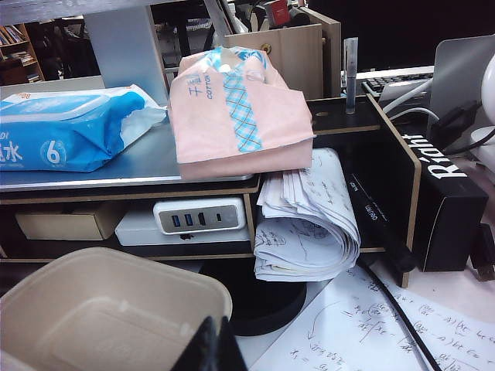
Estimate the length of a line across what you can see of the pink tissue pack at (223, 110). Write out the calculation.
Physical span ≈ 10.6 cm
Edge pixels: (168, 116), (305, 103)
Span in pixels = sqrt((305 - 168)^2 + (116 - 103)^2) = 138 px
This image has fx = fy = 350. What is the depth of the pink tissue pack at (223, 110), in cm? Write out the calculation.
Distance = focal length * physical span / span in pixels = 350 * 10.6 / 138 = 26.9 cm
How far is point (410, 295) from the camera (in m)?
0.306
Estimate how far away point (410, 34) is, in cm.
81.7
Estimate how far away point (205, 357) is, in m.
0.081
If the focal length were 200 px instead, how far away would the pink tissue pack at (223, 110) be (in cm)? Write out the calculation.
Distance = focal length * physical span / span in pixels = 200 * 10.6 / 138 = 15.4 cm
